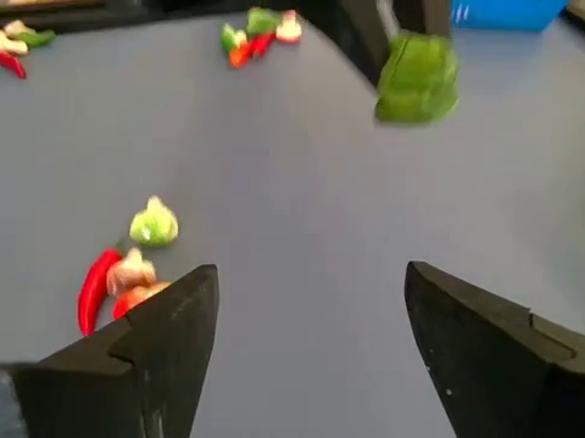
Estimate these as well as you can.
Input: What distance is pixel (577,90) from the camera at? Tell me briefly.
Output: About 381 millimetres.
Input: How far apart are pixel (273,111) and pixel (577,90) in real space, point to point? Tell me briefly.
Output: Roughly 282 millimetres.
Input: Okay, pixel (273,111) versus pixel (43,215): which one's closer to the camera? Tell me briefly.
Output: Looks like pixel (43,215).
Input: I want the one farther from the camera, pixel (42,299) or pixel (525,144). Tell me briefly.
Output: The farther one is pixel (525,144).
